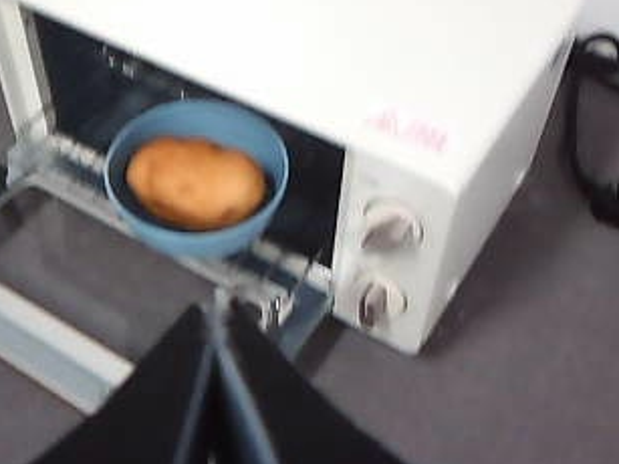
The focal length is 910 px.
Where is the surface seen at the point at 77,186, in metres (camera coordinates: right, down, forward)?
(-0.182, -0.035, 0.702)

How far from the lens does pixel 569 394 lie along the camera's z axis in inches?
26.05

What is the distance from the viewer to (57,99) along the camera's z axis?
664 millimetres

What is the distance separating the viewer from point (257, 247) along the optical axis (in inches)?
25.93

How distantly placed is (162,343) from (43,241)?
626mm

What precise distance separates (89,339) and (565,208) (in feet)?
1.303

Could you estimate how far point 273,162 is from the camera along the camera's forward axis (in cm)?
59.5

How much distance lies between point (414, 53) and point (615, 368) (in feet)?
0.912

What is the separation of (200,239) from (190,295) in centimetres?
13.6

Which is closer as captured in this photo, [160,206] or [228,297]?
[160,206]

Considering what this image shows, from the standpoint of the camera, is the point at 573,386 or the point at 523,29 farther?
the point at 573,386

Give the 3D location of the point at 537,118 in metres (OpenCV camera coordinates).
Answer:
(0.158, -0.080, 0.647)

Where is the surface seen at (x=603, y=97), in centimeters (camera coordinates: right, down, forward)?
(26.8, -12.4, 85.5)

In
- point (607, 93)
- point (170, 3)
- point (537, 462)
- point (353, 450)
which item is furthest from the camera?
point (607, 93)

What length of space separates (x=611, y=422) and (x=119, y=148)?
14.92 inches

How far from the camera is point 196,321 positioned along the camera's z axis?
12.2cm

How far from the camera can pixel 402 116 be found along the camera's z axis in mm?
525

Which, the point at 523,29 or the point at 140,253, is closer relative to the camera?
the point at 523,29

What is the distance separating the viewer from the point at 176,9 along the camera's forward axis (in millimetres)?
575

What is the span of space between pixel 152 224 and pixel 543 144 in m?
0.385

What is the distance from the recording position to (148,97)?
2.372 ft

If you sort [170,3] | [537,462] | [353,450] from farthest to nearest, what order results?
[537,462], [170,3], [353,450]

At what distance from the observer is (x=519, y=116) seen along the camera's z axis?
57.1cm
